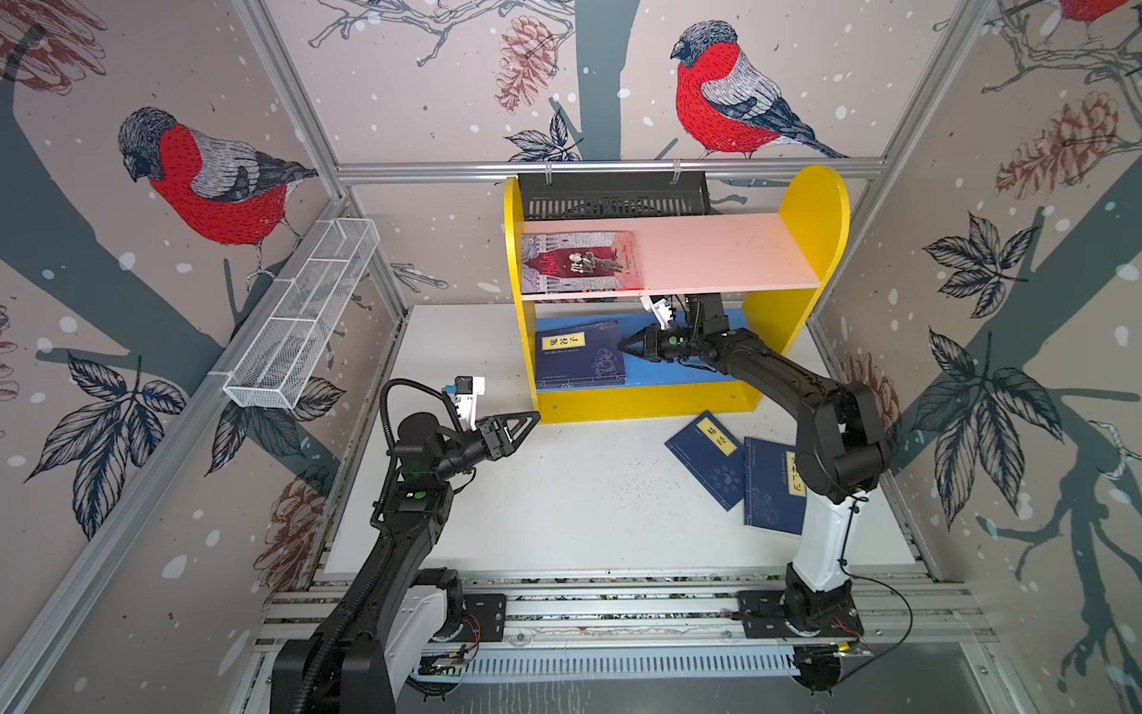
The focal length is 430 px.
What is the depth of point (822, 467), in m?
0.525
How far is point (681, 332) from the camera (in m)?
0.820
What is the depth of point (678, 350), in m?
0.817
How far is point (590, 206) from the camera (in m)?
1.066
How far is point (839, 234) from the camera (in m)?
0.647
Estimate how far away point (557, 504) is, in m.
0.875
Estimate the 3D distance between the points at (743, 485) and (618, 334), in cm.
40.2
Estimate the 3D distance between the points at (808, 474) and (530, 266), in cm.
50.4
